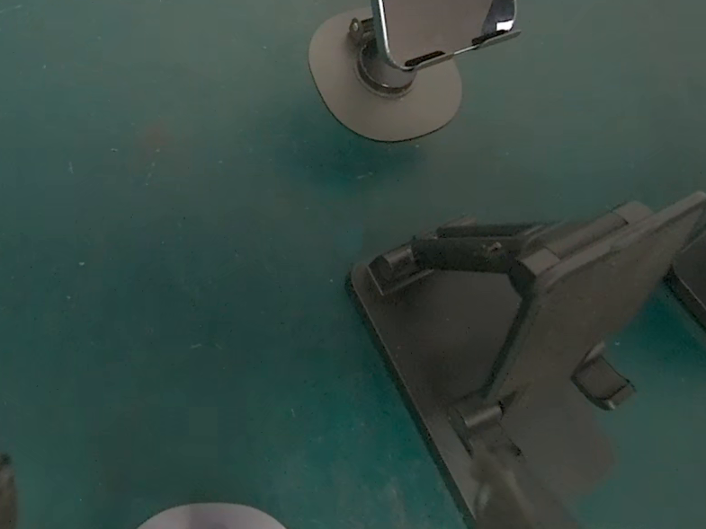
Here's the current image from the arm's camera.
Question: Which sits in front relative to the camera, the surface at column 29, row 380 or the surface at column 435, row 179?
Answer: the surface at column 29, row 380

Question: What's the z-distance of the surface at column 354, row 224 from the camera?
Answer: 30.1 centimeters

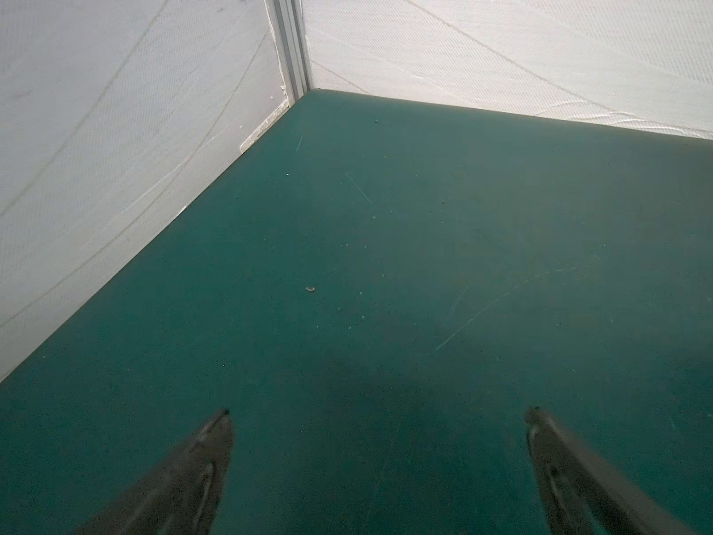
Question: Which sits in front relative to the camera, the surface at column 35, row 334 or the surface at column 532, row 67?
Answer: the surface at column 35, row 334

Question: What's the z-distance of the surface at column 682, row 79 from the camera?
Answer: 27.9 centimeters

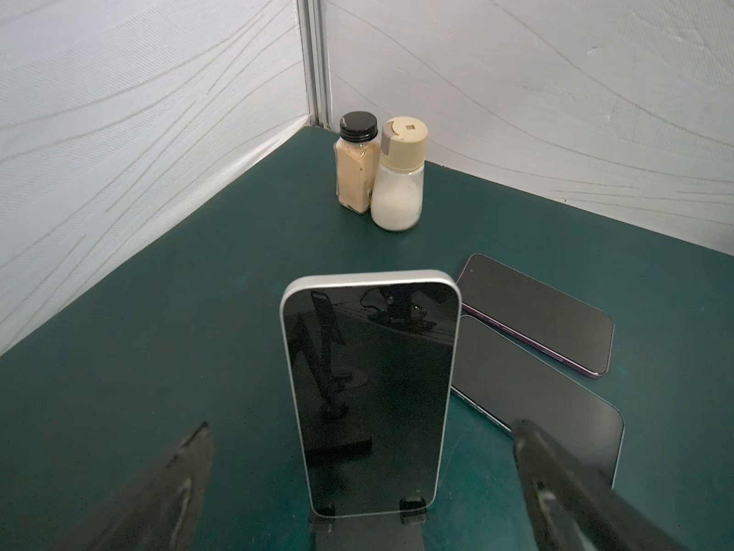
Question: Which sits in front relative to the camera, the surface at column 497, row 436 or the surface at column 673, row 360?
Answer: the surface at column 497, row 436

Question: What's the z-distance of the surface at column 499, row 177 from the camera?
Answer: 50.3 centimeters

